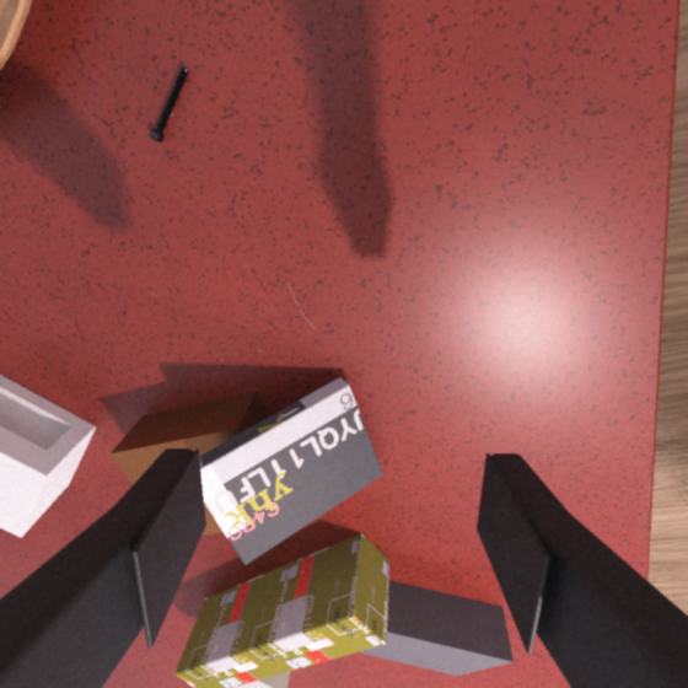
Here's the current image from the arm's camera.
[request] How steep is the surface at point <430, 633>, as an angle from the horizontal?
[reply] approx. 90 degrees
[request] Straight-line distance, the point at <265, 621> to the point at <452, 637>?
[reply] approx. 0.112 metres
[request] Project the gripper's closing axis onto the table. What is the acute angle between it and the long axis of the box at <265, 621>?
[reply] approx. 39 degrees
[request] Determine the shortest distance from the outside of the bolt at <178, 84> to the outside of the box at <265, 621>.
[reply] approx. 0.229 metres
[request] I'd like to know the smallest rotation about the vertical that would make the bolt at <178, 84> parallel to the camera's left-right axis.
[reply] approx. 54 degrees
